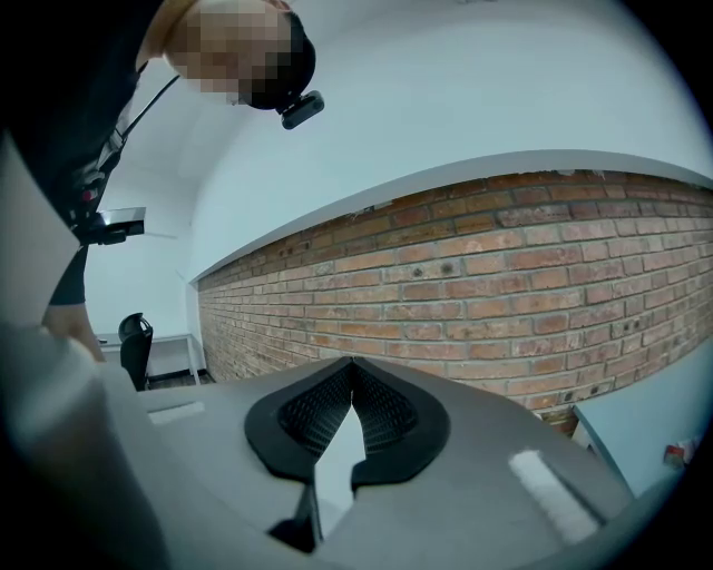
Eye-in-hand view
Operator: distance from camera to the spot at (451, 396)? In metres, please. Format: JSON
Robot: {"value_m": 0.062}
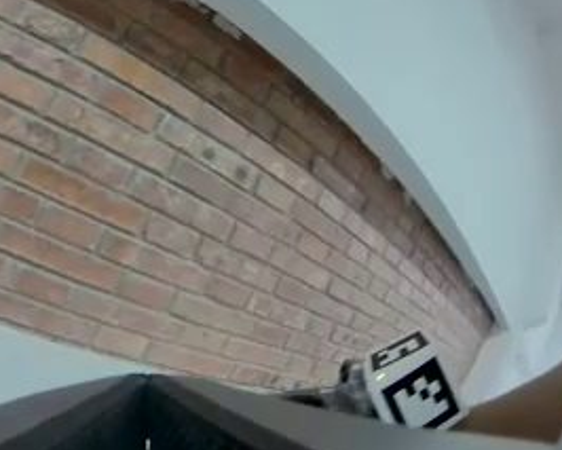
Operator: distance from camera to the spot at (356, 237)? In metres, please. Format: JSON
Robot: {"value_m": 0.916}
